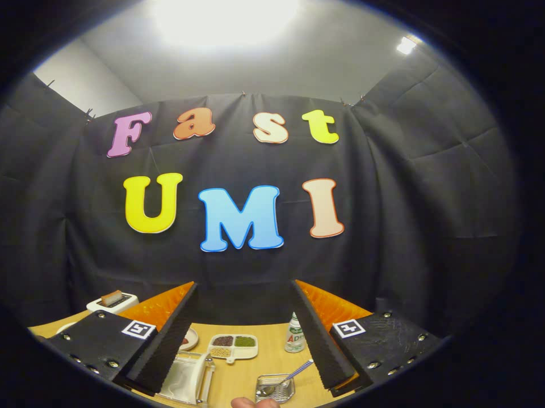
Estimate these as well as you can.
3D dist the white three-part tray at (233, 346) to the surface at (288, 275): 41.6 centimeters.
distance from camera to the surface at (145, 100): 176.3 centimeters.
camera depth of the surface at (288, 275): 74.4 centimeters.
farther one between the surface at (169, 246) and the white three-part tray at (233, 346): The surface at (169, 246).
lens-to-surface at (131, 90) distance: 147.0 centimeters.
